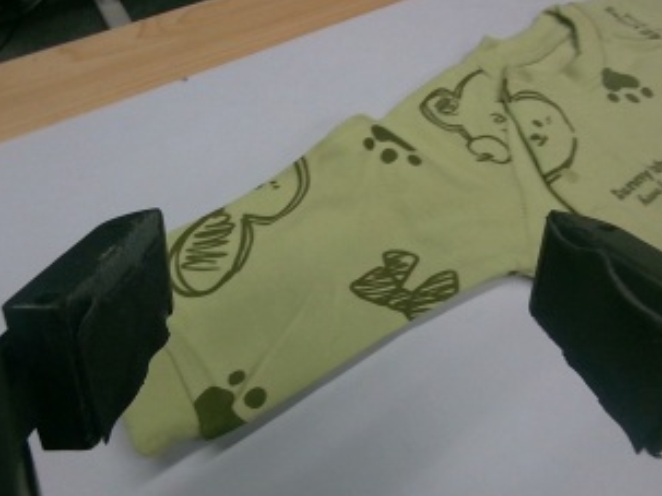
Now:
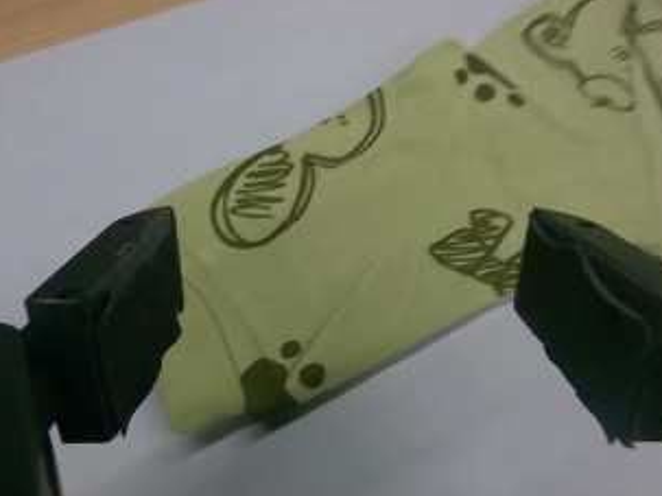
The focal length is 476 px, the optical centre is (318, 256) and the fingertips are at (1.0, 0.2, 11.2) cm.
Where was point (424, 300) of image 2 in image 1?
[348, 328]
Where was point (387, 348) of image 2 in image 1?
[318, 371]
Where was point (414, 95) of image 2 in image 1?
[332, 160]
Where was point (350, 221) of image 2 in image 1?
[284, 268]
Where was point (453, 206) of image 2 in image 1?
[368, 249]
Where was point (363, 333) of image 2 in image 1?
[298, 359]
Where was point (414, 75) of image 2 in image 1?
[331, 144]
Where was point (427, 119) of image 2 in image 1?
[343, 179]
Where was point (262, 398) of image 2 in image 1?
[213, 420]
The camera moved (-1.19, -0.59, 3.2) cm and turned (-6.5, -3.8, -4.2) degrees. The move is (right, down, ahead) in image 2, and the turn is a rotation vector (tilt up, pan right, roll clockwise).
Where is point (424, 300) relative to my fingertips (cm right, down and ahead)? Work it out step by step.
Match in image 1: (348, 328)
Lens distortion: small
Corrected for the turn = (348, 328) rotated by (6.5, 3.8, 4.2) degrees = (376, 277)
Disparity in x = 376 - 424 = -48 px
Pixels from centre = 376 - 318 = 58 px
Depth = (focal length × move right - pixels from centre × move ahead) / disparity = (476 × (-1.19) - 58 × 3.2) / (-48) = (-566.44 - 185.6) / (-48) = -752.04 / (-48) = 15.7 cm
Right of the camera = (x - centre x) × depth / focal length = (424 - 318) × 15.7 / 476 = 3.5 cm
Down from the camera = (y - centre y) × depth / focal length = (300 - 256) × 15.7 / 476 = 1.5 cm
Offset = (right, down, depth) - fingertips = (3.5, 1.5, 15.7) - (1.0, 0.2, 11.2) = (2.5, 1.3, 4.5) cm
Between the fingers? no
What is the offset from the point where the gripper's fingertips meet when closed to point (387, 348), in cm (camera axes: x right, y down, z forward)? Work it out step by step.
Match in image 1: (318, 371)
Lens distortion: small
Corrected for the turn = (318, 371) rotated by (6.5, 3.8, 4.2) degrees = (343, 316)
Disparity in x = 343 - 387 = -44 px
Pixels from centre = 343 - 318 = 25 px
Depth = (focal length × move right - pixels from centre × move ahead) / disparity = (476 × (-1.19) - 25 × 3.2) / (-44) = (-566.44 - 80) / (-44) = -646.44 / (-44) = 14.7 cm
Right of the camera = (x - centre x) × depth / focal length = (387 - 318) × 14.7 / 476 = 2.1 cm
Down from the camera = (y - centre y) × depth / focal length = (348 - 256) × 14.7 / 476 = 2.8 cm
Offset = (right, down, depth) - fingertips = (2.1, 2.8, 14.7) - (1.0, 0.2, 11.2) = (1.1, 2.6, 3.5) cm
Between the fingers? no
